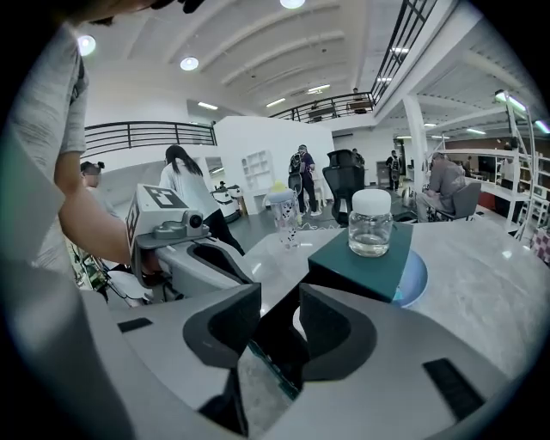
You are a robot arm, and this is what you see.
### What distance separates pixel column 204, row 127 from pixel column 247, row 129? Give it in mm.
2060mm.

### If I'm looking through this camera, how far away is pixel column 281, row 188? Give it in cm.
39.3cm.

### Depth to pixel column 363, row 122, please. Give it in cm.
340.8cm.

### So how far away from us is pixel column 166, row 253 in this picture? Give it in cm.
10.9cm.

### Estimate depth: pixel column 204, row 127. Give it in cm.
407.8cm.

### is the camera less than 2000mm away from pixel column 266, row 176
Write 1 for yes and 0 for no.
0

